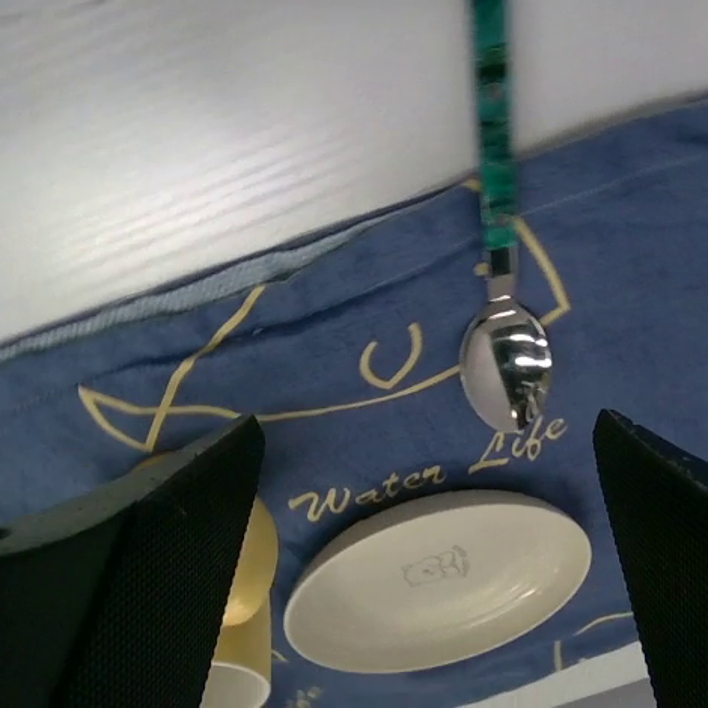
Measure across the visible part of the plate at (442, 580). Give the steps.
Physical size ≈ 19.3 cm
Opposite edges: (285, 631), (584, 531)
Size in pixels = √((584 - 285)² + (631 - 531)²) = 315 px
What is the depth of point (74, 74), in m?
0.170
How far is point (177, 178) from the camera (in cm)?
19.5
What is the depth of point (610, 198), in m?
0.229
